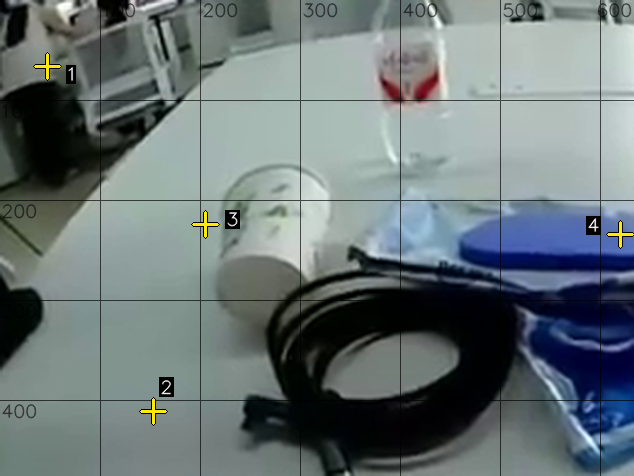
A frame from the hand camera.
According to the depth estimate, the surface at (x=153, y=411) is 9.9 in from the camera.
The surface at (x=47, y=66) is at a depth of 110.8 in.
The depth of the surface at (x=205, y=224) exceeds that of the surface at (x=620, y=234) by 7.0 in.
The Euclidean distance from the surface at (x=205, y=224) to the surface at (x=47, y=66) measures 122.3 in.
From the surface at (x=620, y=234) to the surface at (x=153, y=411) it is 10.5 in.
